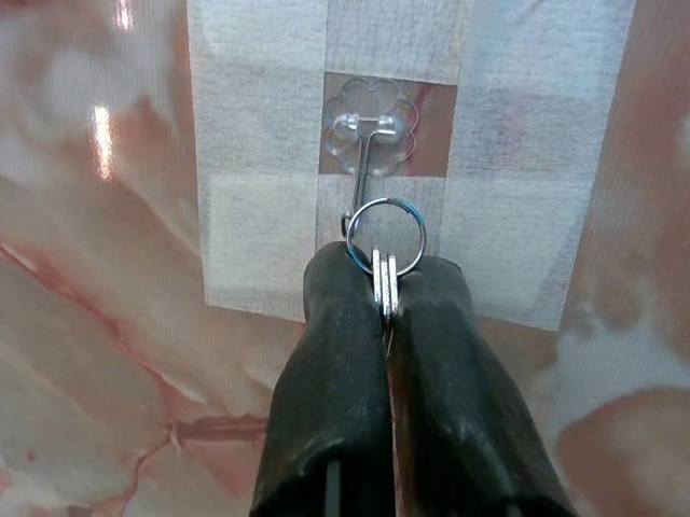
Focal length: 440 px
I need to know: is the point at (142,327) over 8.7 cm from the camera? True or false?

True

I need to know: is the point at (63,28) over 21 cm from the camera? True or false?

False

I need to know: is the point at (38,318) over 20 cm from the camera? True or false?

False

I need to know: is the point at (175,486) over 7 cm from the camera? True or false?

True

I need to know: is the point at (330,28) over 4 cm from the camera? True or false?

True

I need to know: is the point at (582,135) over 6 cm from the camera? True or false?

True

